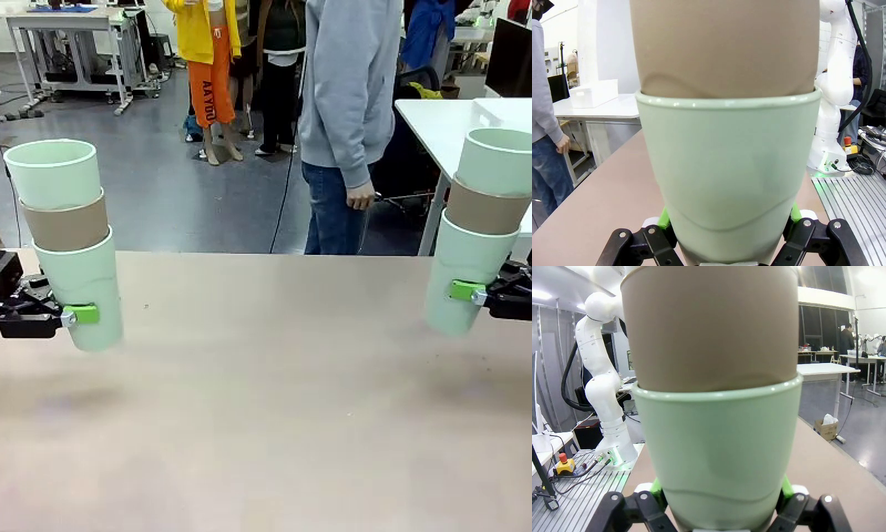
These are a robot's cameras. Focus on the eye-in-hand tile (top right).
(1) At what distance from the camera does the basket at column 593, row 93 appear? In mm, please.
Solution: 1184 mm
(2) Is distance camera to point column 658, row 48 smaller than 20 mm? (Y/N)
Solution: N
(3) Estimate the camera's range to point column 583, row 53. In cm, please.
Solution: 164.3 cm
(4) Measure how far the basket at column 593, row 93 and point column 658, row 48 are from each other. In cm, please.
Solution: 139.5 cm
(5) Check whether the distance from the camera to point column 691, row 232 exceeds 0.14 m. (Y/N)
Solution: N
